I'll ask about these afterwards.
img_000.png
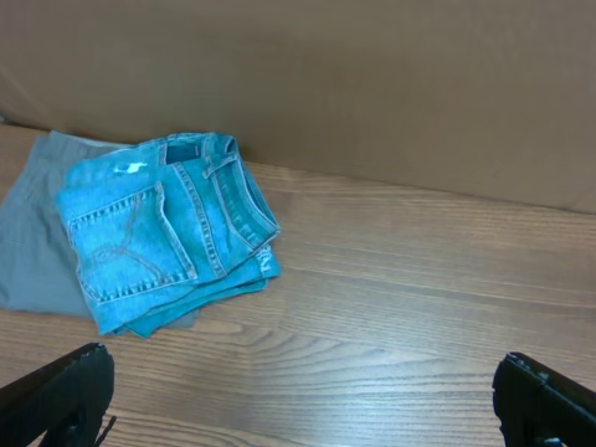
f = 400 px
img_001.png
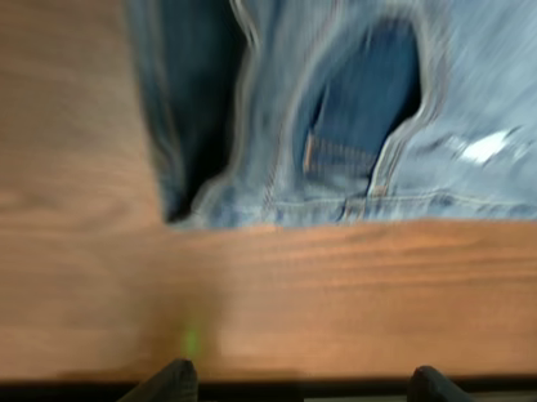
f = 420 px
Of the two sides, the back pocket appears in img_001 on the right.
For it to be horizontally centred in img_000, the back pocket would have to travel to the right.
